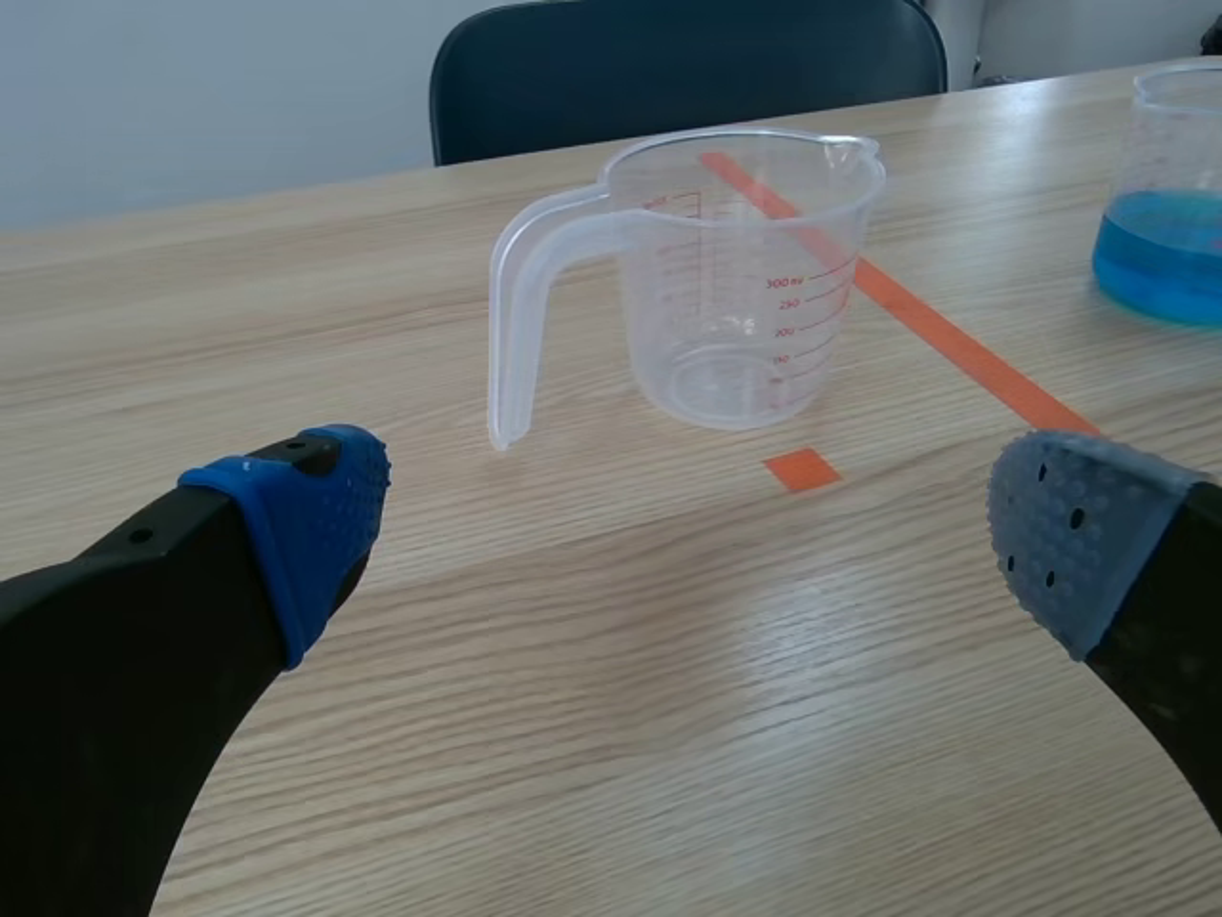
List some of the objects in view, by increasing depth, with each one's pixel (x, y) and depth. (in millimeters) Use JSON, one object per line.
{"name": "clear plastic measuring cup", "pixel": [736, 249], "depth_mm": 226}
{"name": "orange tape", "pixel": [804, 469], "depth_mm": 263}
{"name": "orange tape", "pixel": [1028, 400], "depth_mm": 287}
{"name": "clear plastic measuring cup", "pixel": [1158, 251], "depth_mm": 309}
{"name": "dark blue chair", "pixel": [508, 81], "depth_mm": 602}

